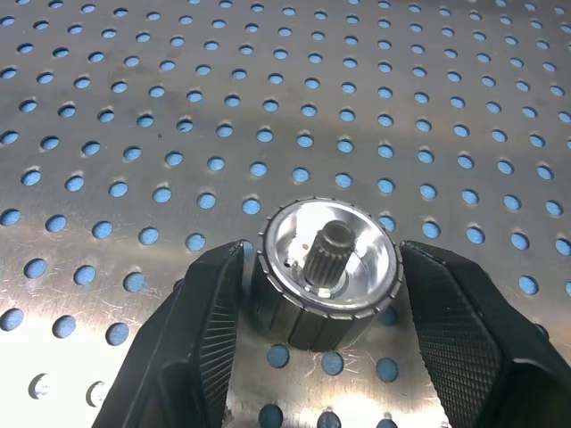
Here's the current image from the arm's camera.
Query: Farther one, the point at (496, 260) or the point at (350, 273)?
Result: the point at (496, 260)
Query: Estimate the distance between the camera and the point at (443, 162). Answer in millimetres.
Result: approx. 135 mm
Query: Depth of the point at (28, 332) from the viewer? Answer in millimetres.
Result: approx. 96 mm
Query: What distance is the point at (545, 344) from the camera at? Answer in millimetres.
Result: approx. 60 mm
